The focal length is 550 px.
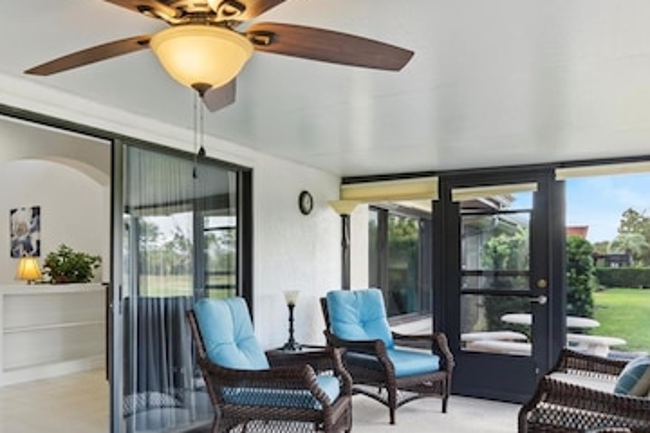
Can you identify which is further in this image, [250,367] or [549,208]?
[549,208]

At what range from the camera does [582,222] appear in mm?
5736

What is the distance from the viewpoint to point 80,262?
6208 millimetres

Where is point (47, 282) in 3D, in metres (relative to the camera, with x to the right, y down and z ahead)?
(-3.40, 0.80, 6.32)

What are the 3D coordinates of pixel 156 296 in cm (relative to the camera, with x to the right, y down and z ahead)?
(-116, 55, 361)

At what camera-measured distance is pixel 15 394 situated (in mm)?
4727

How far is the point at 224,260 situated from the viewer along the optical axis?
4439mm

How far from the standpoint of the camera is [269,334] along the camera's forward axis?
4.90m

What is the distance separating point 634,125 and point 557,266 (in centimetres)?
157

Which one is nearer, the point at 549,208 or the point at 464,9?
the point at 464,9

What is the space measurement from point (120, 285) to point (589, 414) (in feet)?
8.93

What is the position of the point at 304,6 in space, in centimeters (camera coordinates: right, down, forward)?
(-9, -77, 208)

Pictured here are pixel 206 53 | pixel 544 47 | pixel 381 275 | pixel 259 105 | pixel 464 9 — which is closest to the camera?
pixel 206 53

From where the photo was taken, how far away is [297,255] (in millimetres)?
5348

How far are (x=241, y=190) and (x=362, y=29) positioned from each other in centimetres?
256

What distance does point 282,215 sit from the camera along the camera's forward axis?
5.13 metres

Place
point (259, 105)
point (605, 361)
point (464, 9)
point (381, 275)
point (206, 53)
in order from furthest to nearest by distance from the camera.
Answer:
1. point (381, 275)
2. point (605, 361)
3. point (259, 105)
4. point (464, 9)
5. point (206, 53)

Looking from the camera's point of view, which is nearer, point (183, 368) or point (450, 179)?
point (183, 368)

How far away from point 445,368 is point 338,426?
1642 mm

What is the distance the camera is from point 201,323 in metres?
3.54

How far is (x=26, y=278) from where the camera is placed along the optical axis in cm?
633

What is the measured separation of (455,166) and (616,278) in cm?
185

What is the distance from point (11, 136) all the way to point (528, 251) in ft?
17.1
